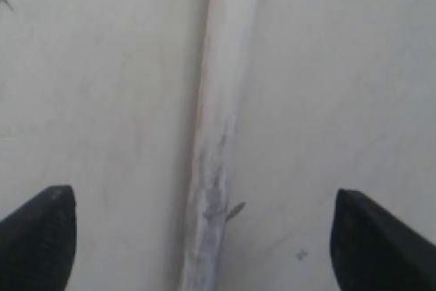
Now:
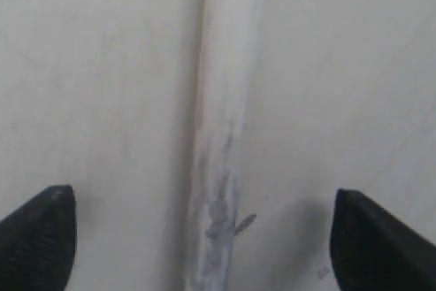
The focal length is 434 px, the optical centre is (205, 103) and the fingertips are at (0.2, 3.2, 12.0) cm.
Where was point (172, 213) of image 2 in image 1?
[175, 199]
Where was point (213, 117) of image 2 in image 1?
[210, 119]
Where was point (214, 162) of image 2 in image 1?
[210, 155]
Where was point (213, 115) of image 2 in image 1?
[210, 118]
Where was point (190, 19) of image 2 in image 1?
[193, 42]
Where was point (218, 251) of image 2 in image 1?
[212, 231]
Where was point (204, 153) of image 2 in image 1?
[203, 148]
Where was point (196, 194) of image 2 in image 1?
[196, 182]
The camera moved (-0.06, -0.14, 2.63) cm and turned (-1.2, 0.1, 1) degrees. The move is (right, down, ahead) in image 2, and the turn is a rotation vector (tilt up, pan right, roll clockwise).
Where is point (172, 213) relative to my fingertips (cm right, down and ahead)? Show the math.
Same point in image 1: (175, 199)
Lens distortion: small
Corrected for the turn = (175, 199) rotated by (1.2, -0.1, -1) degrees = (176, 190)
Disparity in y = 190 - 213 = -23 px
Pixels from centre = 190 - 103 = 87 px
Depth = (focal length · move down - pixels from centre · move ahead) / disparity = (434 · (-0.14) - 87 · 2.63) / (-23) = (-60.76 - 228.81) / (-23) = -289.57 / (-23) = 12.6 cm
Right of the camera = (x - centre x) · depth / focal length = (172 - 205) · 12.6 / 434 = -1.0 cm
Down from the camera = (y - centre y) · depth / focal length = (213 - 103) · 12.6 / 434 = 3.2 cm
From the fingertips = (right, down, depth) - fingertips = (-1.0, 3.2, 12.6) - (0.2, 3.2, 12.0) = (-1.2, 0.0, 0.6) cm
Would the fingertips close on that exact spot? maybe
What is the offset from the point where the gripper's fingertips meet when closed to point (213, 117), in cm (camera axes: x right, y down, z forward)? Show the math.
Same point in image 1: (210, 119)
Lens distortion: small
Corrected for the turn = (210, 119) rotated by (1.2, -0.1, -1) degrees = (209, 110)
Disparity in y = 110 - 117 = -7 px, too small to triangulate
Depth by eye ≈ 11.2 cm
Right of the camera = (x - centre x) · depth / focal length = (213 - 205) · 11.2 / 434 = 0.2 cm
Down from the camera = (y - centre y) · depth / focal length = (117 - 103) · 11.2 / 434 = 0.4 cm
From the fingertips = (right, down, depth) - fingertips = (0.2, 0.4, 11.2) - (0.2, 3.2, 12.0) = (0.0, -2.8, -0.8) cm
Would the fingertips close on that exact spot? no
